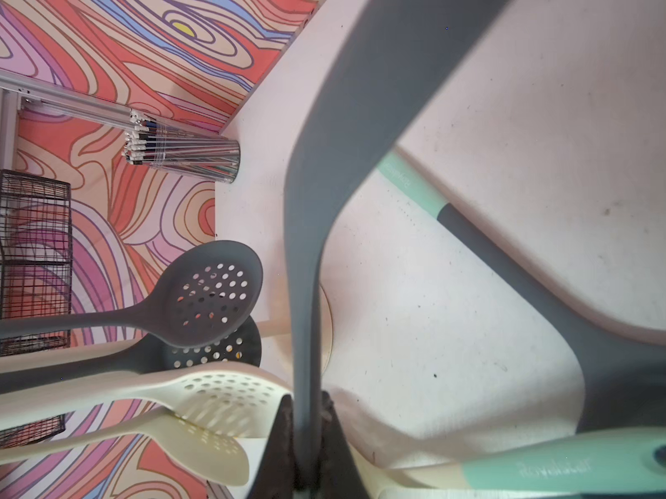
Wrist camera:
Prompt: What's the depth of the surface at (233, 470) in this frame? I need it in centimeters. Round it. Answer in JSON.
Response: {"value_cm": 22}

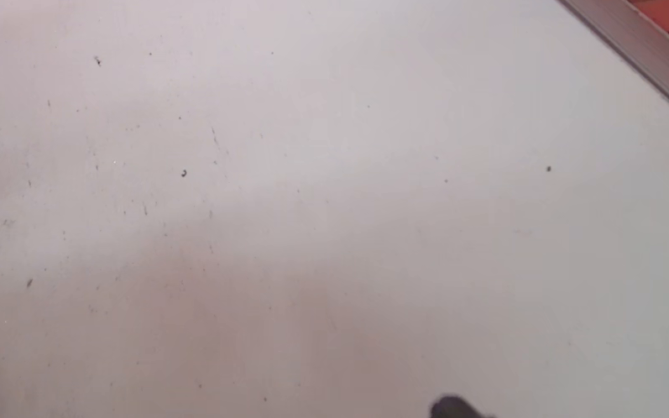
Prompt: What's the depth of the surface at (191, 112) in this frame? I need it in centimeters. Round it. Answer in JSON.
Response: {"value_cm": 25}

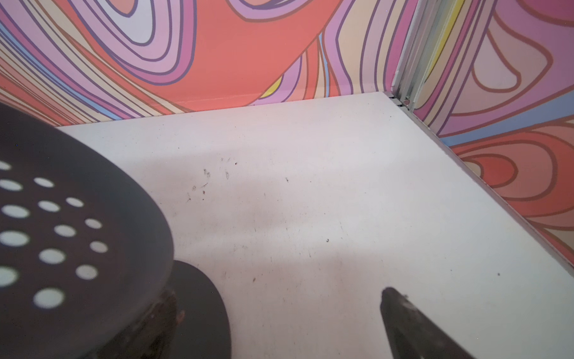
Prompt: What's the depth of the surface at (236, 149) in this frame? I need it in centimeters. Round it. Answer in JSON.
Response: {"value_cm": 30}

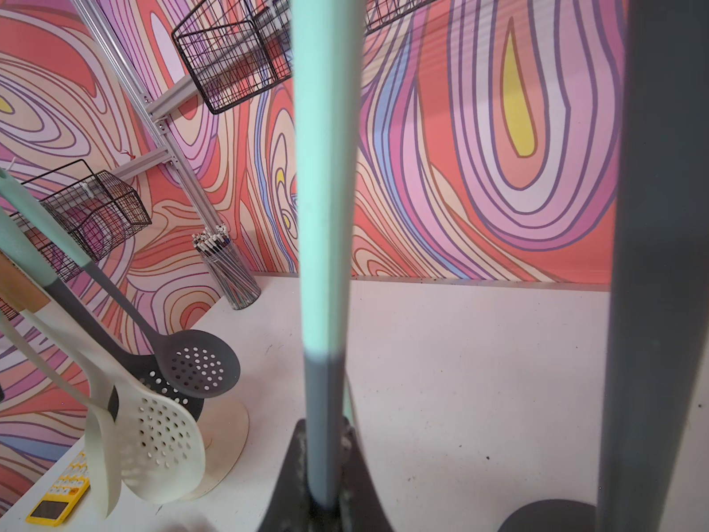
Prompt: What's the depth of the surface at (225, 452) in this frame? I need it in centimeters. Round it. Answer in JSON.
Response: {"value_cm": 41}

